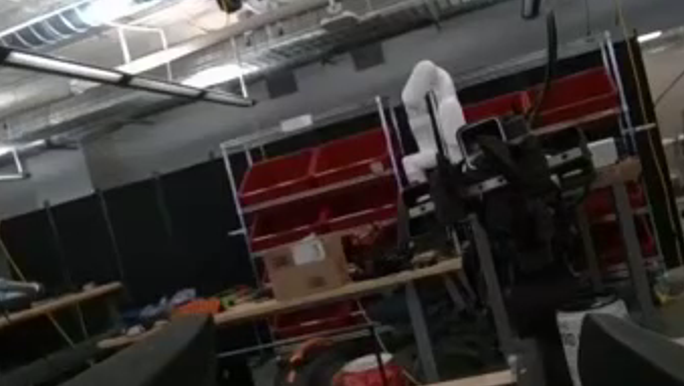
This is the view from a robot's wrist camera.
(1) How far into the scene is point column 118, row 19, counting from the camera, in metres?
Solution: Looks like 4.033 m.
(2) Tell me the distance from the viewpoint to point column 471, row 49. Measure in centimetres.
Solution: I'd say 478.2 cm.
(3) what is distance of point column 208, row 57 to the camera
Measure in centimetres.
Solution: It's roughly 479.6 cm from the lens.
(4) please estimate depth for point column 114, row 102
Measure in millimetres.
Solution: Somewhere near 4843 mm.
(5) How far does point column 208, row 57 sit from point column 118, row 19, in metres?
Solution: approx 0.862 m
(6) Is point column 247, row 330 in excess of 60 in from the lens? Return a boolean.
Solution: true
